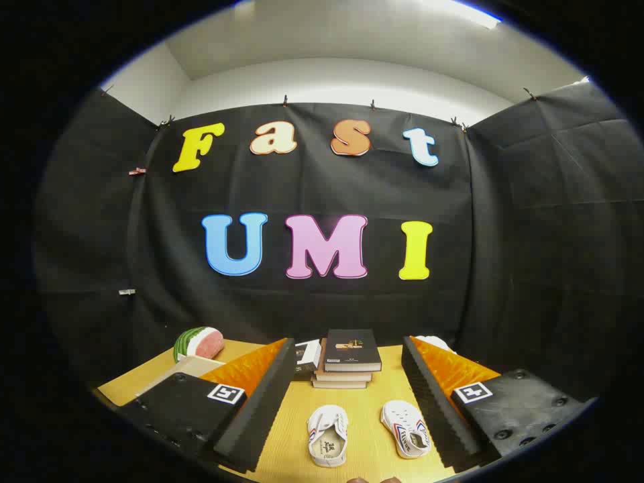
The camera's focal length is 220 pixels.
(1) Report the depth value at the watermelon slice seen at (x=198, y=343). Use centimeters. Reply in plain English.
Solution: In this image, the depth of the watermelon slice seen at (x=198, y=343) is roughly 58.9 cm.
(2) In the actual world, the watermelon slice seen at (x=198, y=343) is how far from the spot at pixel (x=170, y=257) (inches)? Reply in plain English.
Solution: The spot at pixel (x=170, y=257) lies at a distance from the watermelon slice seen at (x=198, y=343) of about 23.4 in.
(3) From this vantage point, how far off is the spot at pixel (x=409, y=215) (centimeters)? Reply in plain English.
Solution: The spot at pixel (x=409, y=215) lies at roughly 96.2 cm from the camera.
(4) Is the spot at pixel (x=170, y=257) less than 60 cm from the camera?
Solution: nope
